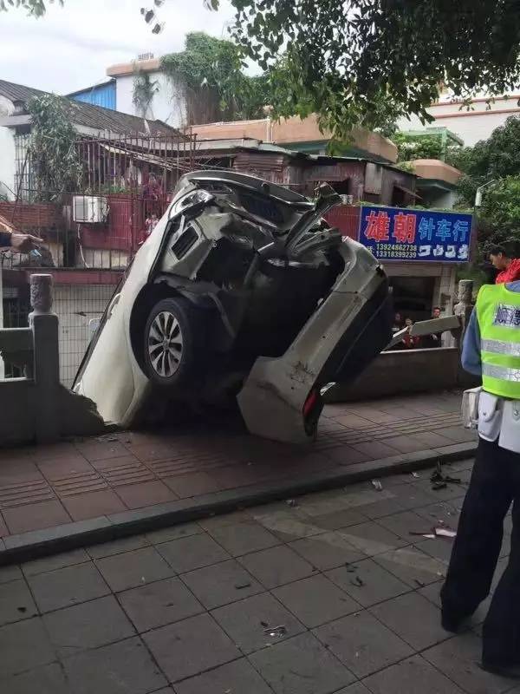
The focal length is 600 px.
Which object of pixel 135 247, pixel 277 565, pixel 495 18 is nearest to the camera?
pixel 277 565

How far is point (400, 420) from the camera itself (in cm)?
650

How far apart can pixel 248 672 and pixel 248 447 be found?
2758mm

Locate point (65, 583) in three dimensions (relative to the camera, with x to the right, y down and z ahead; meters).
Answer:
(-1.06, 1.28, 3.23)

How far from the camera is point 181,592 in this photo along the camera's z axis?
3186mm

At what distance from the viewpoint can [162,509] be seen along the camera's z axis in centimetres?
402

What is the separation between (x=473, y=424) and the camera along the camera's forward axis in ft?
9.93

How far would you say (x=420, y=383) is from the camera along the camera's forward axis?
25.3 feet

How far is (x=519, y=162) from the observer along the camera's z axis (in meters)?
19.2

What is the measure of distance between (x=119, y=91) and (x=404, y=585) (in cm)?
2573

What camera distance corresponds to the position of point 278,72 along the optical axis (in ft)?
21.9

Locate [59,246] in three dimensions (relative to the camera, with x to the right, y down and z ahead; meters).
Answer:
(-4.11, -2.05, 12.21)

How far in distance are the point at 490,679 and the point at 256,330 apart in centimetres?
320

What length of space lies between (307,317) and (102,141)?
25.9 ft

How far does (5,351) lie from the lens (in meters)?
4.92

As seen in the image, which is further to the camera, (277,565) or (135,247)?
(135,247)

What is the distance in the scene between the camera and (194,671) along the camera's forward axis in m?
2.61

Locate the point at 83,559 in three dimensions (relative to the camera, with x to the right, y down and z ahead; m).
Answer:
(-1.04, 1.24, 3.50)

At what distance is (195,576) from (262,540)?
61 cm

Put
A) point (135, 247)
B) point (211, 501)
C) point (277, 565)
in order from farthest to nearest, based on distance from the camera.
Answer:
point (135, 247) → point (211, 501) → point (277, 565)

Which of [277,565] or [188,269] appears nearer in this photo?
[277,565]

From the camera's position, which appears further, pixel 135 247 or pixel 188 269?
pixel 135 247

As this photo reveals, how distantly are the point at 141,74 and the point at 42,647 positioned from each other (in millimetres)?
24289
